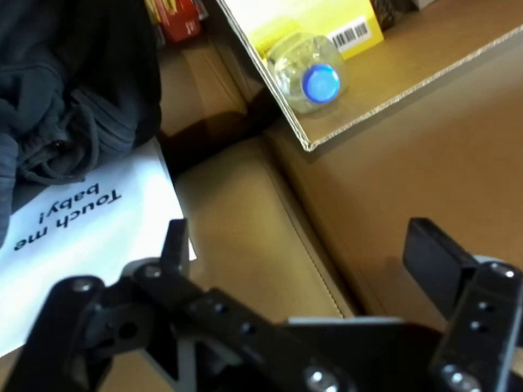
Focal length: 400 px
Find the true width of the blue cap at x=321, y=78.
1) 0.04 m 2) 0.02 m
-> 1
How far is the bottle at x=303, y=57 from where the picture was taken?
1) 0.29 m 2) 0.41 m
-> 2
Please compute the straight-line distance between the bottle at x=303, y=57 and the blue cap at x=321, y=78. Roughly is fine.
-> 0.03 m
